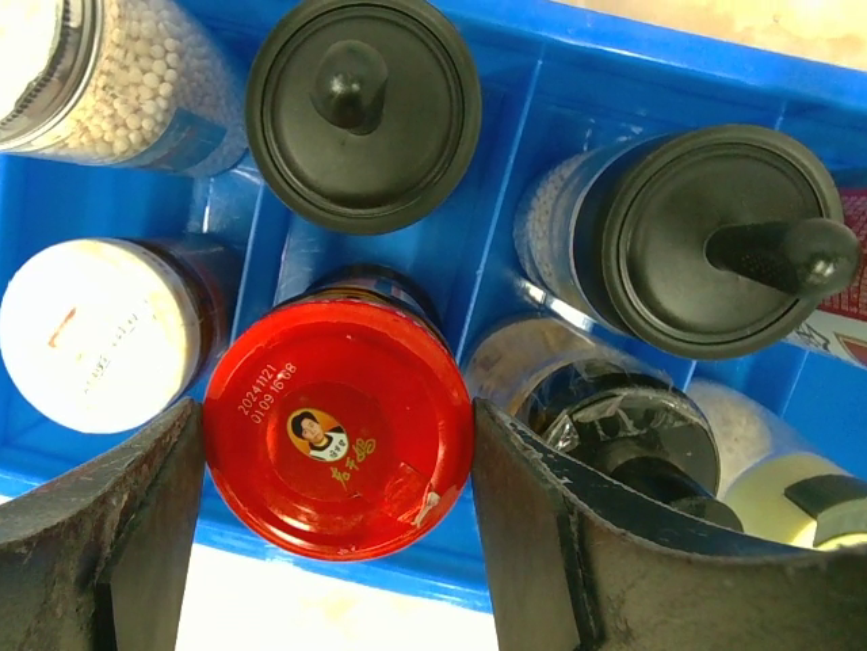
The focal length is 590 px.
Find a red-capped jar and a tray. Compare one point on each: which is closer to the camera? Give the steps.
Red-capped jar: at (335, 412), depth ≈ 13.1 cm
Tray: at (595, 80), depth ≈ 19.5 cm
Comparison: 13.1 < 19.5
Answer: red-capped jar
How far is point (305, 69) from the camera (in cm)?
14.8
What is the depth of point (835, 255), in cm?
11.1
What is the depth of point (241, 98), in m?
0.226
